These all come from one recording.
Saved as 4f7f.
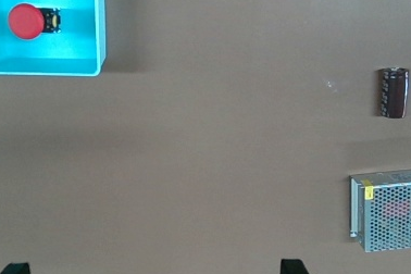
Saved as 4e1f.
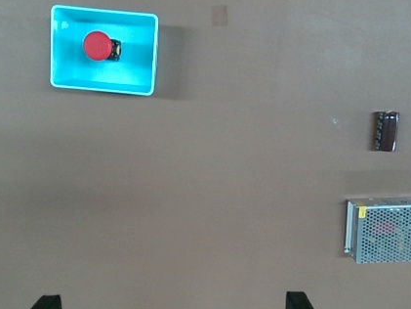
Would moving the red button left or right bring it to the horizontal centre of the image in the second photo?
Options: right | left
right
